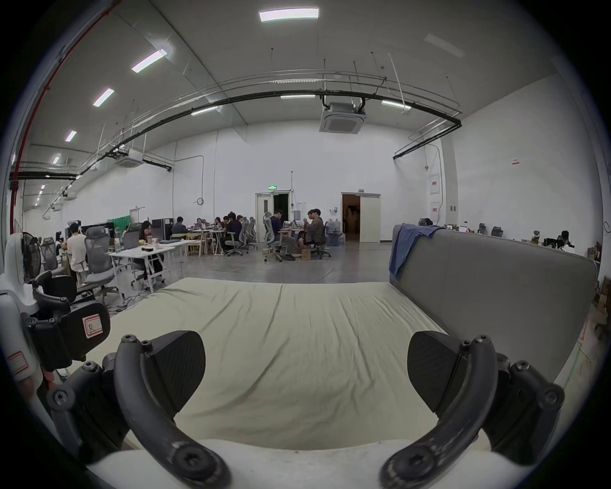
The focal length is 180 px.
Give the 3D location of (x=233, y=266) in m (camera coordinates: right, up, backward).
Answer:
(-1.660, -0.497, -3.950)

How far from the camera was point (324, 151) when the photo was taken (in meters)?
6.908

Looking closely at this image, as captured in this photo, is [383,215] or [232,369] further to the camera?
[383,215]

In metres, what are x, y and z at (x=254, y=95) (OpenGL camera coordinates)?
(-1.081, 3.143, -2.869)

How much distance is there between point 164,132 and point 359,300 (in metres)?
9.842

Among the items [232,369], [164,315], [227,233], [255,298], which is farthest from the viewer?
[227,233]

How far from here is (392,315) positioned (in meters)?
0.930

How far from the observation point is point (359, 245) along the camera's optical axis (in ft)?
22.284

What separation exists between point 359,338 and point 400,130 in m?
9.233

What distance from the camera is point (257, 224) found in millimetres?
7398

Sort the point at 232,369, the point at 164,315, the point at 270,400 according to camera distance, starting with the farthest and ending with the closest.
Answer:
the point at 164,315, the point at 232,369, the point at 270,400

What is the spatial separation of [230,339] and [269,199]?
7.012 metres

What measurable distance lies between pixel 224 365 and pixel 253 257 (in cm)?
445.5

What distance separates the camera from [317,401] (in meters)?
0.435

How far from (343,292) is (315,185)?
643.6 cm

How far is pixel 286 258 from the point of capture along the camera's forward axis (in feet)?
14.972

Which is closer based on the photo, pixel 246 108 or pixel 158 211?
pixel 246 108

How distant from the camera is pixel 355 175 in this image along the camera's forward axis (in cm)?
703.3

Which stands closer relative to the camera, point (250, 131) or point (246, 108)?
point (246, 108)

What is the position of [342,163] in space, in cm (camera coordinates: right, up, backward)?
(153.9, 338.9, -697.2)

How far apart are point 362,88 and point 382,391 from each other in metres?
6.460

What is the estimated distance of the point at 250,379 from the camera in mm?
517

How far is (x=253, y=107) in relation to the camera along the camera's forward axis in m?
5.362
